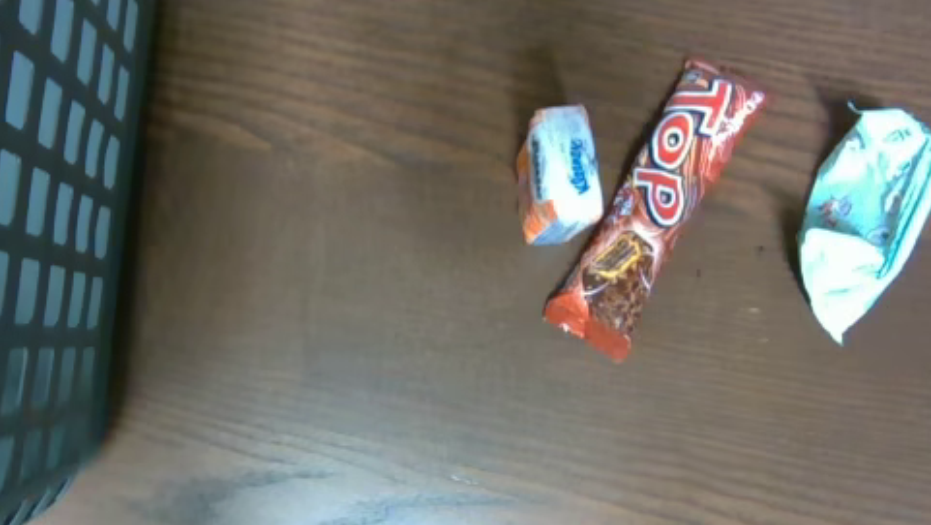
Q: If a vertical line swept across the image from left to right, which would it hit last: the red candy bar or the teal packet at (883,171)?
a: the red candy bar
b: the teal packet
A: b
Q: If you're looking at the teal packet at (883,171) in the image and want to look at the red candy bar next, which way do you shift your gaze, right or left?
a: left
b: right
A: a
